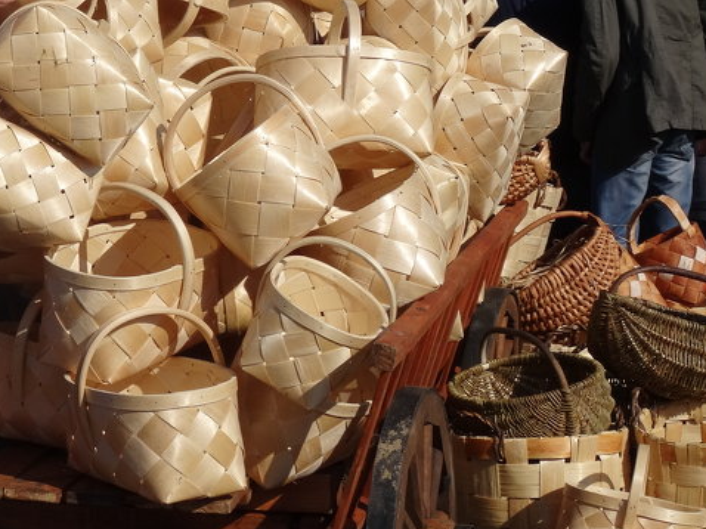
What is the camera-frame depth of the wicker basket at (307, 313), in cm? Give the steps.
Opposite edges: (354, 246), (280, 396)
True size parallel to the image plane ≈ 29.7 cm
Size in the image = sqrt((354 - 280)^2 + (396 - 246)^2) = 167 px
Focal length ≈ 1510 px
Depth = focal length * true size / size in the image = 1510 * 29.7 / 167 = 268.5 cm
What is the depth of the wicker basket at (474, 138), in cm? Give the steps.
Opposite edges: (478, 79), (478, 221)
True size parallel to the image plane ≈ 33.2 cm
Size in the image = 221 - 79 = 142 px
Depth = focal length * true size / size in the image = 1510 * 33.2 / 142 = 353.0 cm
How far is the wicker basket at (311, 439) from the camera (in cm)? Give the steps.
Opposite edges: (239, 406), (369, 406)
True size parallel to the image plane ≈ 23.7 cm
Size in the image = 369 - 239 = 130 px
Depth = focal length * true size / size in the image = 1510 * 23.7 / 130 = 275.3 cm
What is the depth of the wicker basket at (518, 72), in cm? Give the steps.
Opposite edges: (486, 29), (556, 128)
True size parallel to the image plane ≈ 32.2 cm
Size in the image = sqrt((556 - 486)^2 + (128 - 29)^2) = 121 px
Depth = focal length * true size / size in the image = 1510 * 32.2 / 121 = 401.8 cm
